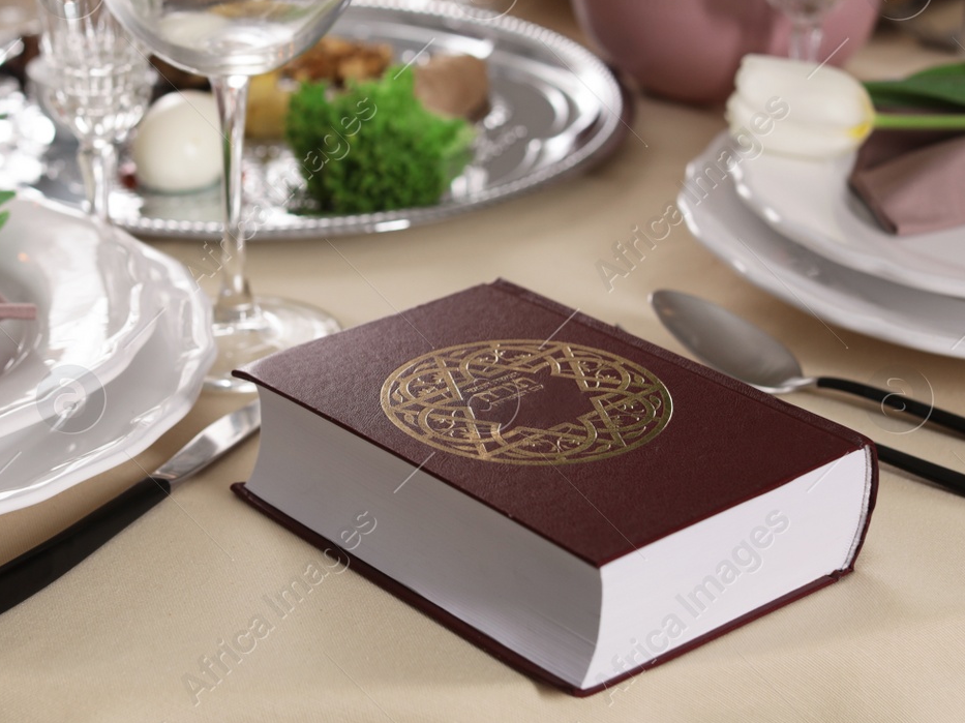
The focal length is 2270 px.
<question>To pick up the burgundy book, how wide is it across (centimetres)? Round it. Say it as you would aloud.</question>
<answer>ten centimetres</answer>
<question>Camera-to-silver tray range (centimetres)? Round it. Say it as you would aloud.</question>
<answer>one hundred three centimetres</answer>
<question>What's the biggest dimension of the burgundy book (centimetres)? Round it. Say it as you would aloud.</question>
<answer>eighteen centimetres</answer>
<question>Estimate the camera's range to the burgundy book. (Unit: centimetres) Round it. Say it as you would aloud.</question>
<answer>sixty-five centimetres</answer>
